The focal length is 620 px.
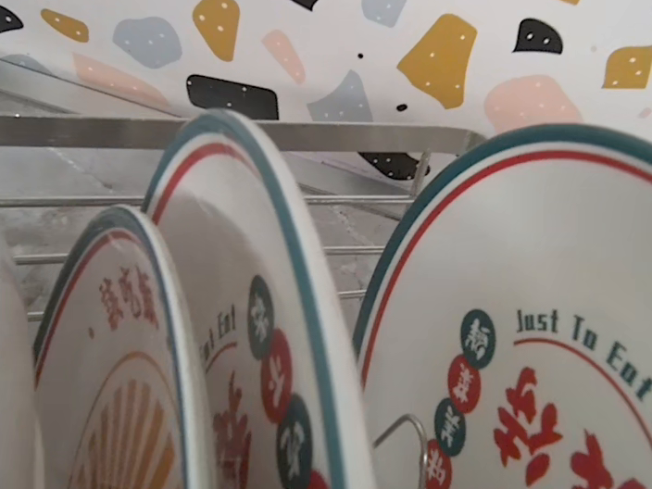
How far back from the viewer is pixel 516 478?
0.185 metres

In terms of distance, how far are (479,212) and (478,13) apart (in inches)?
5.98

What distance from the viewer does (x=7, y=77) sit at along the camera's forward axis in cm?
37.7

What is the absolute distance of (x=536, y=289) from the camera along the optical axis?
178 millimetres

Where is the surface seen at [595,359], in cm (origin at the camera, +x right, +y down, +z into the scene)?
(7.2, 2.8, 15.8)

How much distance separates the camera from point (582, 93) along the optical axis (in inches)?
12.72

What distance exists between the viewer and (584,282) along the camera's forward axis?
16.1 centimetres

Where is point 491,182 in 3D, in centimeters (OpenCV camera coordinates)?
(5.1, -1.8, 18.5)

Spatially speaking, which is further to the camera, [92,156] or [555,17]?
[92,156]

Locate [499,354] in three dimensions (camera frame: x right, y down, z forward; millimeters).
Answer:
(56, 33, 195)

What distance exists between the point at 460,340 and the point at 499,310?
0.89 inches

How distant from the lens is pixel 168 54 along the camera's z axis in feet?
1.205

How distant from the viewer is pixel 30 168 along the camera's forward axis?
1.098ft

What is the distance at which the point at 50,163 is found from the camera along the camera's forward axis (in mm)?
339

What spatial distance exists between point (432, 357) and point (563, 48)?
0.586ft

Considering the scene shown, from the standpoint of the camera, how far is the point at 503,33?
0.310m

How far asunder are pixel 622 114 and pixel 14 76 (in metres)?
0.349

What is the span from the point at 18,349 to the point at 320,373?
6.2 centimetres

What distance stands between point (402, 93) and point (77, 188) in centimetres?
18.0
